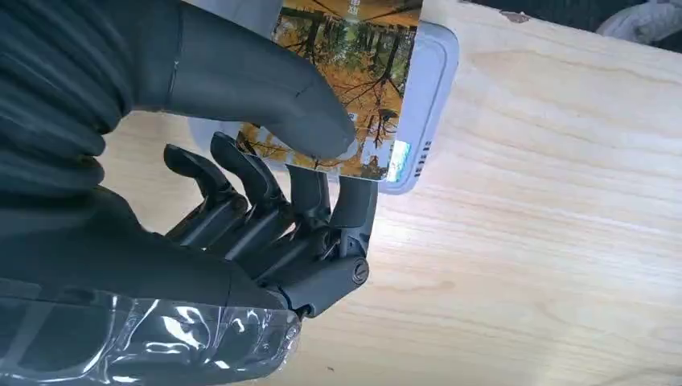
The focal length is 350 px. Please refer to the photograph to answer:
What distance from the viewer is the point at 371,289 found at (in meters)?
0.275
